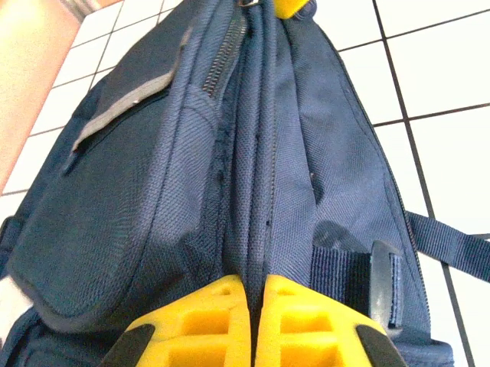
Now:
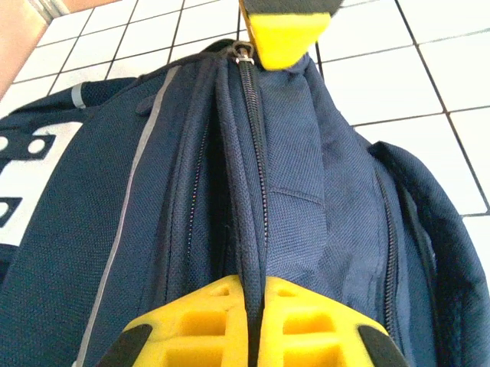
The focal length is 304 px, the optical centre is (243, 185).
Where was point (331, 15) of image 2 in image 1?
out of view
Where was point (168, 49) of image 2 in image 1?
hidden
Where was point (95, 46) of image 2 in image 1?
[128, 41]
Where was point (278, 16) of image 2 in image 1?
out of view
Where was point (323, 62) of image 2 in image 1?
[386, 39]
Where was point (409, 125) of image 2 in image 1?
out of view
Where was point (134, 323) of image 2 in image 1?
on the gripper
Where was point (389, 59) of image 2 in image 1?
[474, 27]
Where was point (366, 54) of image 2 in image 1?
[441, 24]
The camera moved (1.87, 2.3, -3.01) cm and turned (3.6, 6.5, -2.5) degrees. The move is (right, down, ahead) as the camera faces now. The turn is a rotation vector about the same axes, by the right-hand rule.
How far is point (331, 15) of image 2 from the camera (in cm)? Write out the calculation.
Match in image 1: out of view, so can't triangulate
Estimated depth ≈ 11.9 cm
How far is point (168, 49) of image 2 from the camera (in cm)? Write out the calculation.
Match in image 1: hidden, so can't triangulate
Estimated depth ≈ 44.0 cm
